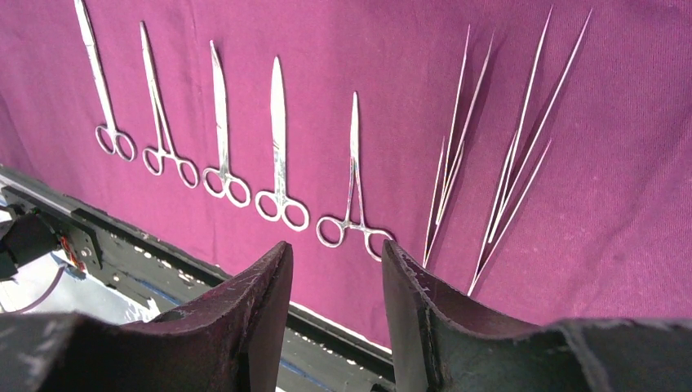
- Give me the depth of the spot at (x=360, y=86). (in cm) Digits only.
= 21.8
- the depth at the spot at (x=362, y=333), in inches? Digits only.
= 12.7
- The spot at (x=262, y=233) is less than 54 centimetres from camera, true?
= yes
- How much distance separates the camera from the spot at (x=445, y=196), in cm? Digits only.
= 22.5
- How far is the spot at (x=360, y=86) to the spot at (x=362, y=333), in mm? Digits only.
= 220
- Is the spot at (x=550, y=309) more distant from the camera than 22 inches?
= no
